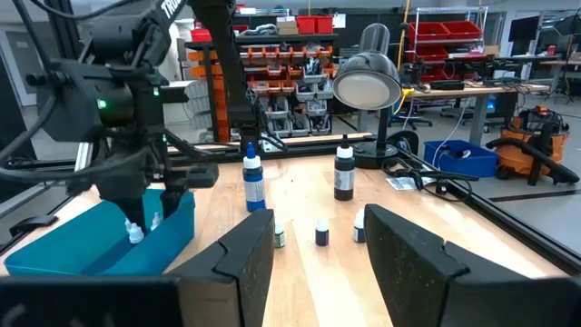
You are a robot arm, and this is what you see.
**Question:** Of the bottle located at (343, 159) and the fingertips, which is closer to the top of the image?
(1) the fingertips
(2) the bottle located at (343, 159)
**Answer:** 2

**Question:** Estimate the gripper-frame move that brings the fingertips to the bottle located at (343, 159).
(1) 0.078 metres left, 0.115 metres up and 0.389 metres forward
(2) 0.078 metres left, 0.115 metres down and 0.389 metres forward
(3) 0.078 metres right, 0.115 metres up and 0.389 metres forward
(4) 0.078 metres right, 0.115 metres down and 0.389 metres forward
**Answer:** 4

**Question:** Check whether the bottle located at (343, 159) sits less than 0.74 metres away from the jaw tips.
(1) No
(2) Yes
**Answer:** 2

